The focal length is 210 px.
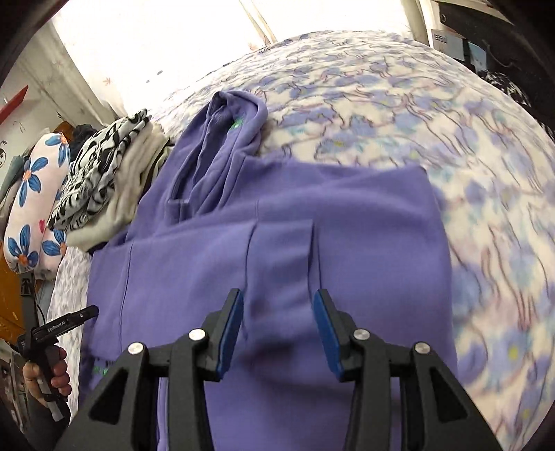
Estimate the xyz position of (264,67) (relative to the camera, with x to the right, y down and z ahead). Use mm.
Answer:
(-41, -519, 491)

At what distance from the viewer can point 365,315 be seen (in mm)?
129

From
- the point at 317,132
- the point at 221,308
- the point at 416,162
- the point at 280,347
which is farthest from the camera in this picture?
the point at 317,132

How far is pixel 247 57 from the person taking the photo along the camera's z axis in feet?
2.27

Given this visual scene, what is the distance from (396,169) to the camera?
0.538 ft

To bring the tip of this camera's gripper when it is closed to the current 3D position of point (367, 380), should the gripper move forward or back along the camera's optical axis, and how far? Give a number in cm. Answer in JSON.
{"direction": "back", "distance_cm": 7.7}

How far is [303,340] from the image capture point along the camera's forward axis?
137 mm

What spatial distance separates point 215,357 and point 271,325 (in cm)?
8.6

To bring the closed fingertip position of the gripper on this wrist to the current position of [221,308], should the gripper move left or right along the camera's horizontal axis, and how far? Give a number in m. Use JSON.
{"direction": "left", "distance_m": 0.048}

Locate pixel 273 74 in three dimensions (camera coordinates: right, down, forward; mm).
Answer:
(-13, -415, 420)

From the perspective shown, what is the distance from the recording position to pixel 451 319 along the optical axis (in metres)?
0.10

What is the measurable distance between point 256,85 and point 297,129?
0.871 ft

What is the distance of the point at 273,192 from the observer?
0.22 meters

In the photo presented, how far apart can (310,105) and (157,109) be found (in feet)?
3.21

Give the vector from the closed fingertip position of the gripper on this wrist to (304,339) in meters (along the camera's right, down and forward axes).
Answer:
(0.018, 0.034, 0.008)

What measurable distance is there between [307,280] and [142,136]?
1.408ft

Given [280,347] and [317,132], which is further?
[317,132]

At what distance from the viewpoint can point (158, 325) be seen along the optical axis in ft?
0.58

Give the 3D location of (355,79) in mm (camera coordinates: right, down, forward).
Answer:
(144, -298, 297)

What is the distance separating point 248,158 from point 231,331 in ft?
0.65

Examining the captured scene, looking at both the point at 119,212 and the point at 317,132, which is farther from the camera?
the point at 119,212

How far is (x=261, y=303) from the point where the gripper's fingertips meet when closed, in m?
0.04

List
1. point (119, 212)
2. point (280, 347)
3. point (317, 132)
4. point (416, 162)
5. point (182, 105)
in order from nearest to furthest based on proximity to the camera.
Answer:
point (280, 347) → point (416, 162) → point (317, 132) → point (119, 212) → point (182, 105)

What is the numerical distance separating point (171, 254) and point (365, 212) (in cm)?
20.4

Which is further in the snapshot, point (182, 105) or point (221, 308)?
point (182, 105)

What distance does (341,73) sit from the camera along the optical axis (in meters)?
0.32

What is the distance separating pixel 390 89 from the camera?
25.3 centimetres
